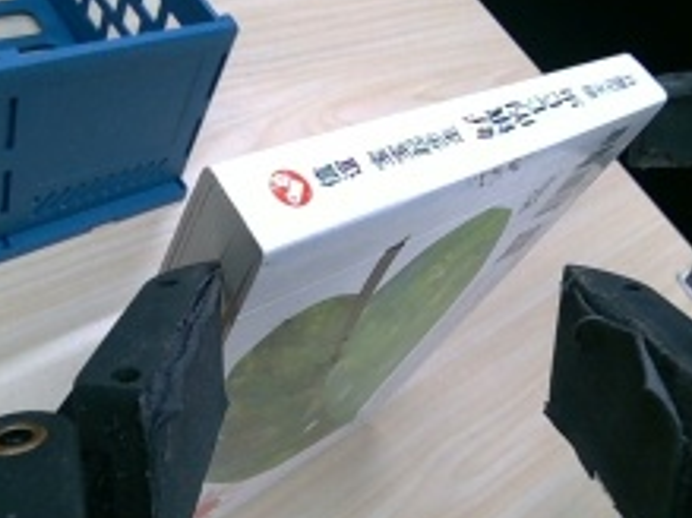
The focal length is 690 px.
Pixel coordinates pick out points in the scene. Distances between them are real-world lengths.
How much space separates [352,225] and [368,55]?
1.202 ft

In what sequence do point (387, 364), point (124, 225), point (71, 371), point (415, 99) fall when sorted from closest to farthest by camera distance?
1. point (387, 364)
2. point (71, 371)
3. point (124, 225)
4. point (415, 99)

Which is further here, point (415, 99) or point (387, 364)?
point (415, 99)

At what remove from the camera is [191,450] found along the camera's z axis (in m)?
0.081

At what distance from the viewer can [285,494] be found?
0.262 meters

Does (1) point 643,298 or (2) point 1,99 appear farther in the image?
(2) point 1,99

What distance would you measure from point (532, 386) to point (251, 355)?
0.264m

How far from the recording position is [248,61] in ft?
1.274

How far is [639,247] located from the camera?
0.461 metres

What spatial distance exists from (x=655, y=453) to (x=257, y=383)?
88 mm

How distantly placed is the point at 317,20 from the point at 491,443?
0.280 metres

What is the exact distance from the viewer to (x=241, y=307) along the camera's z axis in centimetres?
9.6

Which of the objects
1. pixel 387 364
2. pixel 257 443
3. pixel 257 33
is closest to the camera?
pixel 257 443

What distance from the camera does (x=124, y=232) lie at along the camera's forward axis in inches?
11.54

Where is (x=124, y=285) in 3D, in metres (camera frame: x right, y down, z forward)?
(-0.091, 0.011, 0.279)

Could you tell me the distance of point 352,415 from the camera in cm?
26.0

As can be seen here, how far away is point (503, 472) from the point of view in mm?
313

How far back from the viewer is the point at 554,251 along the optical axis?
418 millimetres

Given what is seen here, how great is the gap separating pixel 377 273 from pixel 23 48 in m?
0.270

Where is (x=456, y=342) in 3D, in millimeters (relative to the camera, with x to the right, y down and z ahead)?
(55, 42, 342)

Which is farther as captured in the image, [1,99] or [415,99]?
[415,99]

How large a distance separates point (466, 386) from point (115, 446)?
0.279 m

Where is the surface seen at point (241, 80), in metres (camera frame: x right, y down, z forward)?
(-0.057, -0.098, 0.378)
